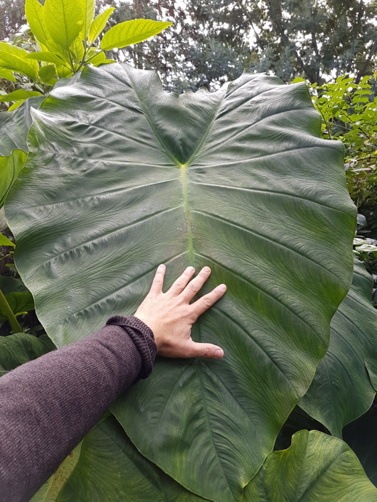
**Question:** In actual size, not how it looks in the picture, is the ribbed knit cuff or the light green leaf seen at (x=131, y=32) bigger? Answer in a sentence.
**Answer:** Measured along its longest side, the larger of the ribbed knit cuff and the light green leaf seen at (x=131, y=32) is the light green leaf.

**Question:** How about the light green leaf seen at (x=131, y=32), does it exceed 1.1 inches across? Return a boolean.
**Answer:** True

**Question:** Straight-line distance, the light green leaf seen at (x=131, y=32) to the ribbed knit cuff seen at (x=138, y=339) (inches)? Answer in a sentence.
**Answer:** The real-world distance between the light green leaf seen at (x=131, y=32) and the ribbed knit cuff seen at (x=138, y=339) is approximately 35.9 inches.

